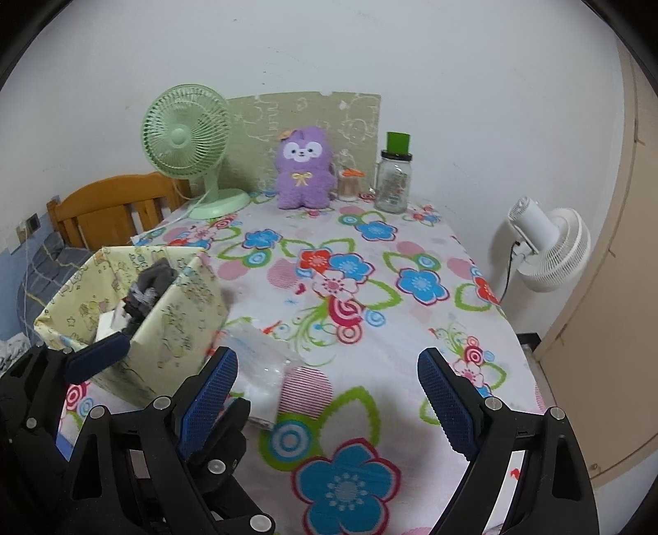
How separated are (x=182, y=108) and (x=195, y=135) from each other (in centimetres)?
7.0

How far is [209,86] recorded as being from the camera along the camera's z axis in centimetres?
48.4

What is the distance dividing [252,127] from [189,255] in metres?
0.51

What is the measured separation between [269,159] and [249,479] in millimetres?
698

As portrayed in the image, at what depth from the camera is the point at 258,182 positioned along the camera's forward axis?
67.2cm

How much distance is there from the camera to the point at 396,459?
0.555 ft

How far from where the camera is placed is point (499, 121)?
48.9 cm

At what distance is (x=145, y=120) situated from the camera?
34.8 cm

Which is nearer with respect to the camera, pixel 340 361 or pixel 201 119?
pixel 340 361

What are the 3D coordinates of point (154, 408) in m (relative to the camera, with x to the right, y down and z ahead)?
(-0.059, 0.043, 0.064)

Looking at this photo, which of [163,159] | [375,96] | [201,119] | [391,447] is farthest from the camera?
[375,96]

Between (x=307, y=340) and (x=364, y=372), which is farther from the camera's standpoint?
(x=307, y=340)

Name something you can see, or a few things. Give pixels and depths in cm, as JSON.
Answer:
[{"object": "table", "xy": [411, 412], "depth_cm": 20.4}]

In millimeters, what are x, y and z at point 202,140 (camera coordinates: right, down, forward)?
(-250, -282, 404)

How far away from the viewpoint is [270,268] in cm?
38.0

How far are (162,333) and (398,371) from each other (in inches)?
8.81

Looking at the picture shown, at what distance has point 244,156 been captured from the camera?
2.050 feet

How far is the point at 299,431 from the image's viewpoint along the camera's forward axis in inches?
7.55
